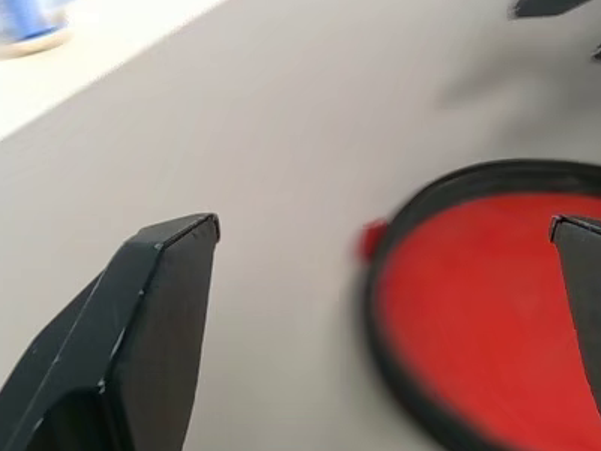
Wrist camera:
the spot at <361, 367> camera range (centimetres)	24.8
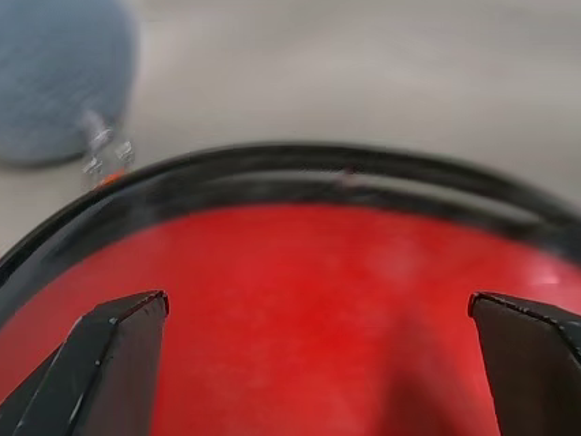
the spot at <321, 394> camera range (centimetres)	11.6
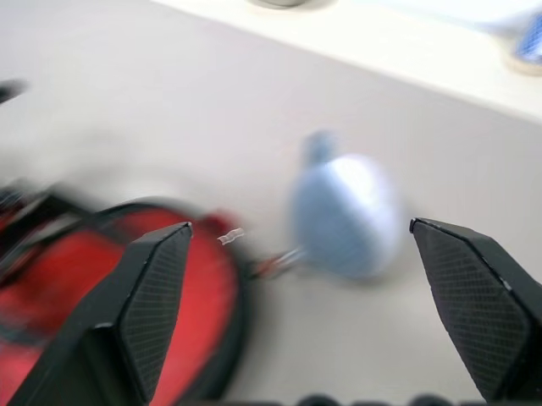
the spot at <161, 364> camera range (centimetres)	7.8
